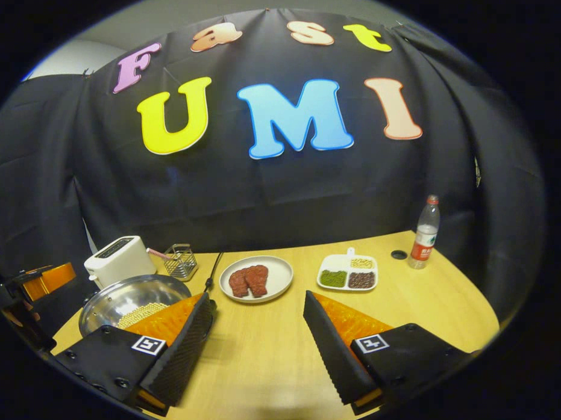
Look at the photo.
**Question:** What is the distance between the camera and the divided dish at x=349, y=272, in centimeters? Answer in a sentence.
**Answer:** It's roughly 47.9 centimetres from the lens.

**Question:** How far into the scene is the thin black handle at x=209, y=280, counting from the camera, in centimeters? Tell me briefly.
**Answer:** 48.8 centimetres or so.

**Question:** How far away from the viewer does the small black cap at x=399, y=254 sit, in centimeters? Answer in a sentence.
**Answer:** I'd estimate 53.0 centimetres.

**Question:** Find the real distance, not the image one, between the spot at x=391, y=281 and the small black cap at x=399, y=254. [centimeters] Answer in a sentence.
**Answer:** It comes to 15.1 centimetres.

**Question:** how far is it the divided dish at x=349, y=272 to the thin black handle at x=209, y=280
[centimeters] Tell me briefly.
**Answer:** Approximately 38.7 centimetres.

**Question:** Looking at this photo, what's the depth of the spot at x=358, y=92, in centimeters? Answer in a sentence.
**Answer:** The camera is 55.1 centimetres from the spot at x=358, y=92.

